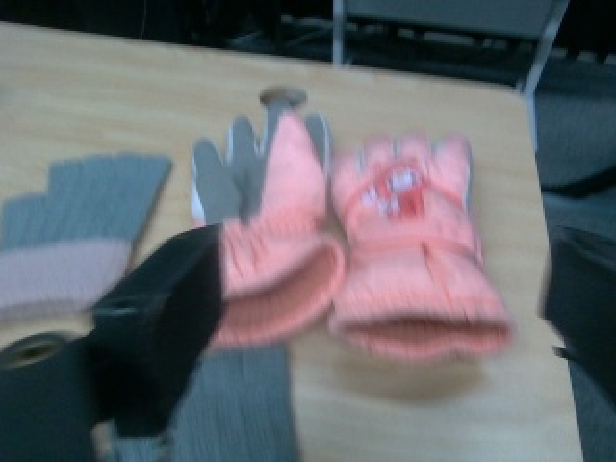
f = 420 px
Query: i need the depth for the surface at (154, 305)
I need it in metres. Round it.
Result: 0.07
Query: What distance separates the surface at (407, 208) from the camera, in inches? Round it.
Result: 10
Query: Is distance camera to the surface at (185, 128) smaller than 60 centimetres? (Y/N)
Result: Y.
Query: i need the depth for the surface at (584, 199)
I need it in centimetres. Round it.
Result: 113
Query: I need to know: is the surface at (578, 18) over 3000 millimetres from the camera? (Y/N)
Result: N.
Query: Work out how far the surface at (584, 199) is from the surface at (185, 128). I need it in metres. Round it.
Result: 1.16
